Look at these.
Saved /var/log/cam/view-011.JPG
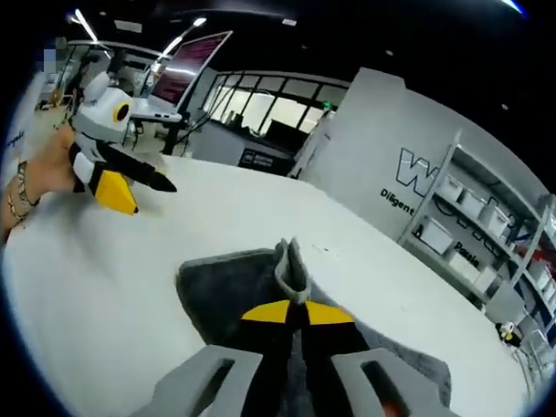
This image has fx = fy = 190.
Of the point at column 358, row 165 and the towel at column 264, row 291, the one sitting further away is the point at column 358, row 165.
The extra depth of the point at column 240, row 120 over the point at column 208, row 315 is 7.2 feet.
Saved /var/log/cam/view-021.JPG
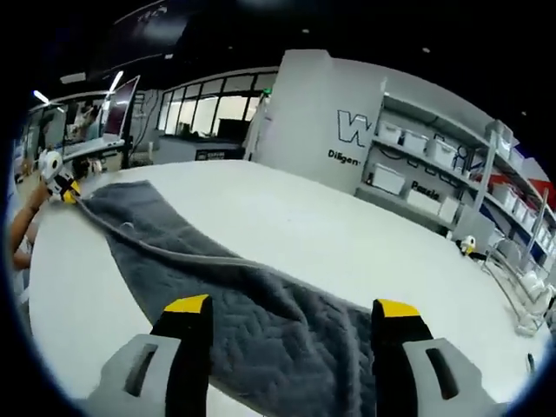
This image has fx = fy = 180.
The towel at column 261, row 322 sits 0.6 feet from the camera.
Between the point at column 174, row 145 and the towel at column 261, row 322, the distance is 9.2 feet.
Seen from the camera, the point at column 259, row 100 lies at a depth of 7.8 feet.
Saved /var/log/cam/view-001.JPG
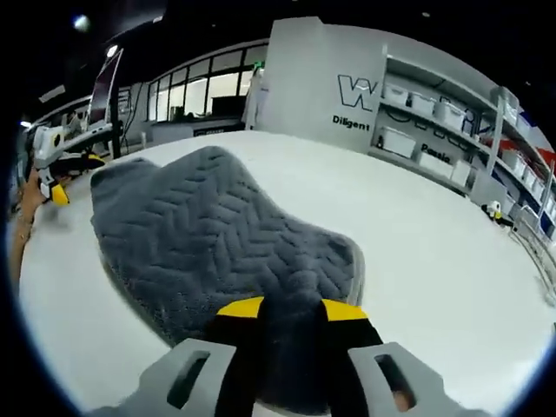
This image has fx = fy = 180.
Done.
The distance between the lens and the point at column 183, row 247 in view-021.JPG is 0.8 feet.
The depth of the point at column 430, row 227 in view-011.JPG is 5.2 feet.
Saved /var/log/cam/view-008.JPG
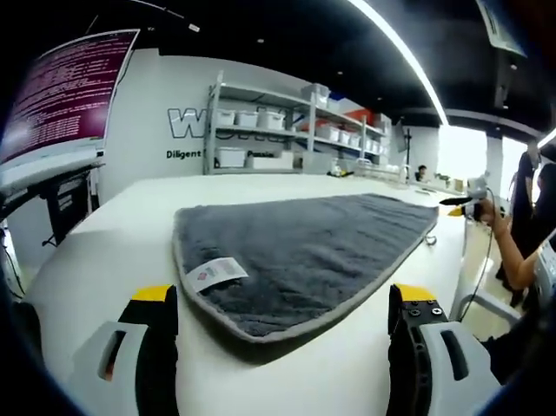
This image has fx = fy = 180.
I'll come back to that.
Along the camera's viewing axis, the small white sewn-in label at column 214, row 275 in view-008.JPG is 0.5 feet out.
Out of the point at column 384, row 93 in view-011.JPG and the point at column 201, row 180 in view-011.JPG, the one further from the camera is the point at column 384, row 93 in view-011.JPG.
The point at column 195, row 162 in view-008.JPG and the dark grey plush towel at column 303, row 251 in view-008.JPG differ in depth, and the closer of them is the dark grey plush towel at column 303, row 251 in view-008.JPG.
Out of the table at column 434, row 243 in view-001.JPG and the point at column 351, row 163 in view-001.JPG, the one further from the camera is the point at column 351, row 163 in view-001.JPG.
